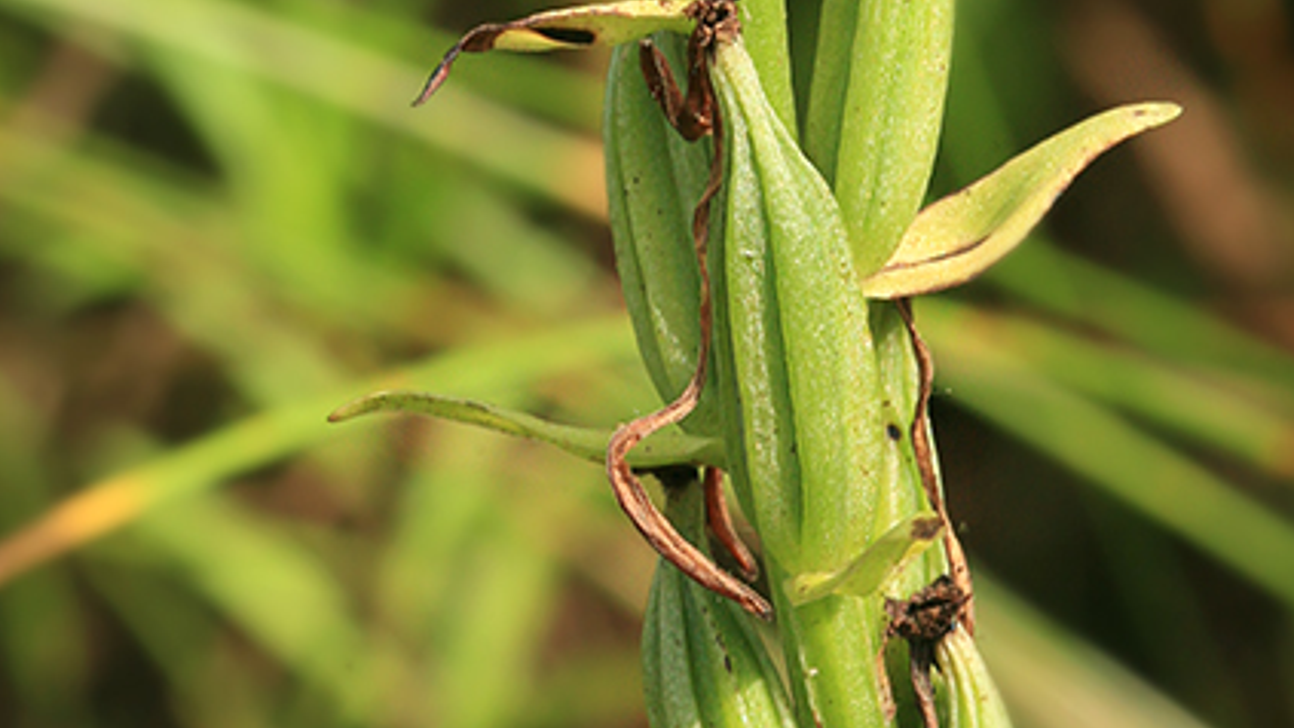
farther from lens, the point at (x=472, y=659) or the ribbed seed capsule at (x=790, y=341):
the point at (x=472, y=659)
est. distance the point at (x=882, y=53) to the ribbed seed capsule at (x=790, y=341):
1.2 centimeters
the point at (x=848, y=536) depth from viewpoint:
14.3 centimeters
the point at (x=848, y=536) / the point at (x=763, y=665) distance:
0.6 centimeters
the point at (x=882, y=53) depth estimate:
14.9 centimeters
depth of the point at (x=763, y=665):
14.7 centimeters
